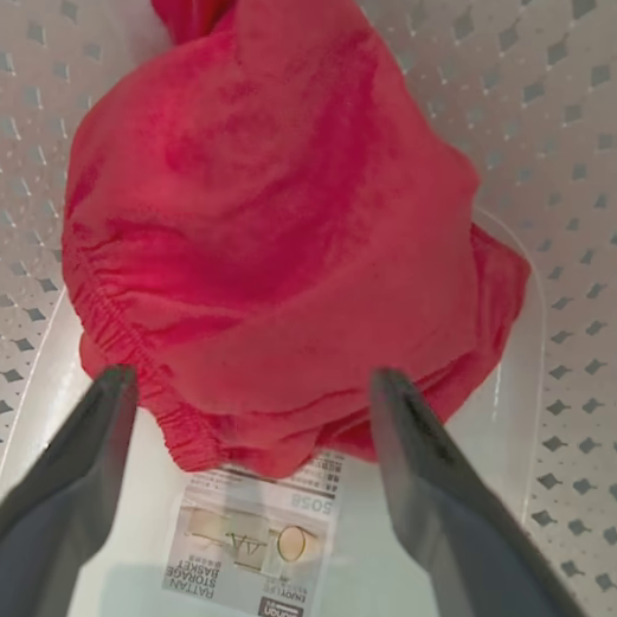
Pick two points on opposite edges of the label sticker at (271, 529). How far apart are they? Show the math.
Real size ≈ 5.9 cm
Opposite edges: (180, 504), (329, 546)
Size in the image = √((329 - 180)² + (546 - 504)²) = 155 px
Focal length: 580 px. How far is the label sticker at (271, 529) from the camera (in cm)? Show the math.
Depth = focal length · real size / size in the image = 580 · 5.9 / 155 = 22.1 cm
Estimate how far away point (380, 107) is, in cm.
13.6
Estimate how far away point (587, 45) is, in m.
0.14
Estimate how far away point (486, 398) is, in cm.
21.2
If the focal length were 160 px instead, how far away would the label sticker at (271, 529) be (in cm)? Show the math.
Depth = focal length · real size / size in the image = 160 · 5.9 / 155 = 6.1 cm
